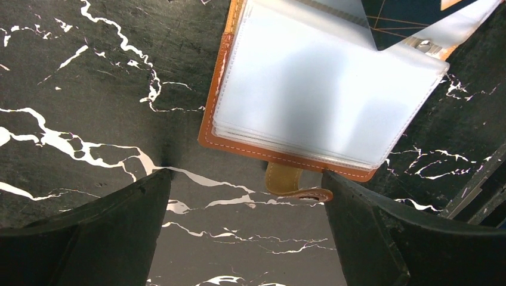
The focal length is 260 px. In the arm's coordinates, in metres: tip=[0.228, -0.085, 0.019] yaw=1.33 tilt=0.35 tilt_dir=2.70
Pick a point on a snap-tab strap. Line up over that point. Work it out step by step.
Snap-tab strap: pixel (281, 175)
Going straight down, the gripper lands at: (243, 172)
Offset right in the picture ≈ 0.021 m
Offset up in the picture ≈ 0.003 m
Picture right, in the arm's axes = (cos(yaw), sin(yaw)) = (cos(1.33), sin(1.33)) = (0.238, 0.971)
Picture up, in the arm's axes = (-sin(yaw), cos(yaw)) = (-0.971, 0.238)
Move = offset right × picture right + offset up × picture up = 0.021 × (0.238, 0.971) + 0.003 × (-0.971, 0.238) = (0.002, 0.021) m
Goal = tip + move = (0.228, -0.085) + (0.002, 0.021) = (0.230, -0.064) m
Distance to move = √(0.002² + 0.021²) = 0.021 m
Lined up before moving (within 0.02 m)? 0.021 ≥ 0.02, so no
